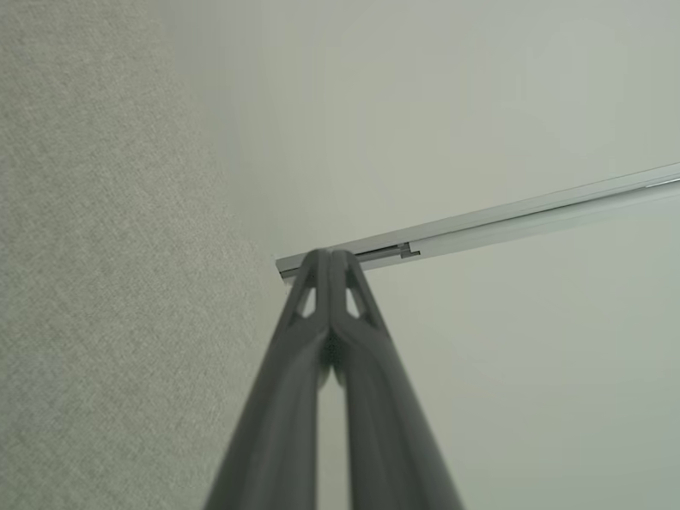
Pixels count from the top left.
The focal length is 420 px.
what is distance of pixel x=206, y=219 to the camera
33.2 centimeters

How far does the camera sit from pixel x=586, y=349?
83.1 centimeters

So how much further back is pixel x=528, y=404 than pixel x=343, y=171, then?
20.6 centimeters

Depth to pixel x=503, y=227, please.
73.0 centimeters

